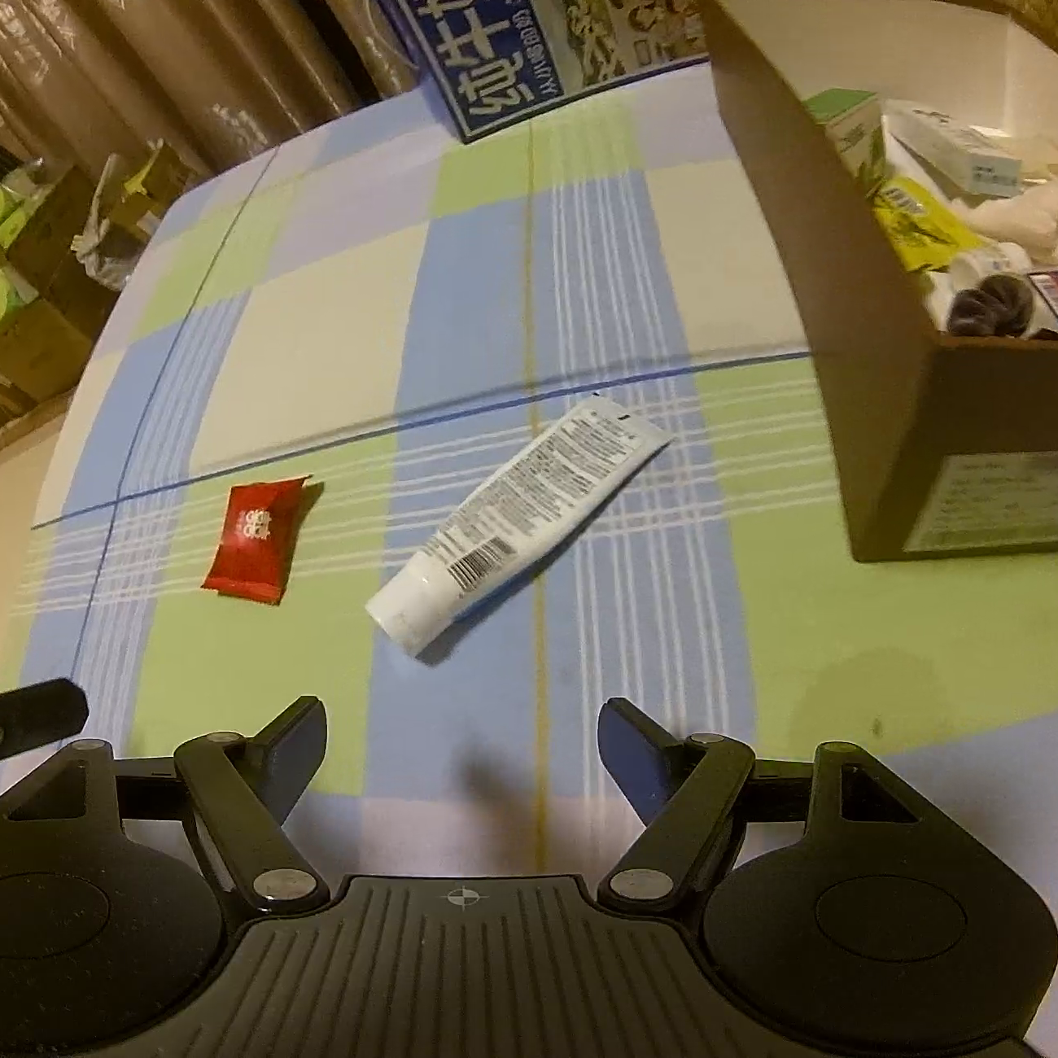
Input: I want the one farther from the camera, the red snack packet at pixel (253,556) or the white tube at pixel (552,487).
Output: the red snack packet
